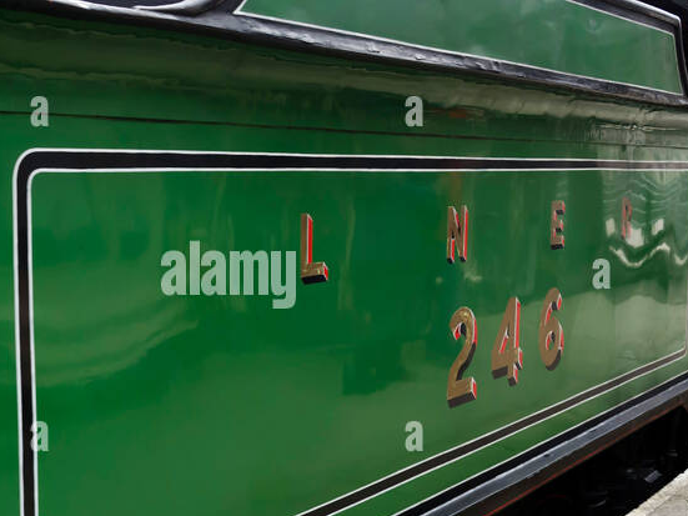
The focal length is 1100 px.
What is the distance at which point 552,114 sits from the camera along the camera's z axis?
411cm

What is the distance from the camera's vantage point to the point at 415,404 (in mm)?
3313

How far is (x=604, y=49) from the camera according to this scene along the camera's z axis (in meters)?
4.59

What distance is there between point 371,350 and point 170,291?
0.90 metres

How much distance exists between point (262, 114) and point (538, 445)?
7.35ft

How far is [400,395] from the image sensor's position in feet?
10.6

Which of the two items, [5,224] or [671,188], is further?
[671,188]

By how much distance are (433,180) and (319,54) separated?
0.81 metres

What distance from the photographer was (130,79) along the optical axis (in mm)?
2134

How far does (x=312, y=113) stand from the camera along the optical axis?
2.72 meters

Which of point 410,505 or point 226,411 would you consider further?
point 410,505

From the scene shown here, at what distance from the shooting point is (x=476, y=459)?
12.4ft

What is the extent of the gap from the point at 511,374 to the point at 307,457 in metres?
1.37

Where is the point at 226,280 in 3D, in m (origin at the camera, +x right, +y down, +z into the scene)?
(-0.27, 0.05, 2.46)

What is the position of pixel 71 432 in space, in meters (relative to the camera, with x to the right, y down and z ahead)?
(-0.52, 0.34, 2.05)

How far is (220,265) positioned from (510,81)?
1.54 m

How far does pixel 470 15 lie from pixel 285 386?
4.62ft

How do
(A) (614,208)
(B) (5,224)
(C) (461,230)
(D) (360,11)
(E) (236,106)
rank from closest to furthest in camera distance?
(B) (5,224) < (E) (236,106) < (D) (360,11) < (C) (461,230) < (A) (614,208)

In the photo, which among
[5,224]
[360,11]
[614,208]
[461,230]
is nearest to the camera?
[5,224]

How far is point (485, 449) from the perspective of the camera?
382 centimetres

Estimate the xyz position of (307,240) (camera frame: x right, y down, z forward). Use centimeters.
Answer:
(-9, -4, 275)

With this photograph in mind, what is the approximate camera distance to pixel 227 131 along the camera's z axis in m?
2.43

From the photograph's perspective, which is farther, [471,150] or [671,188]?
[671,188]
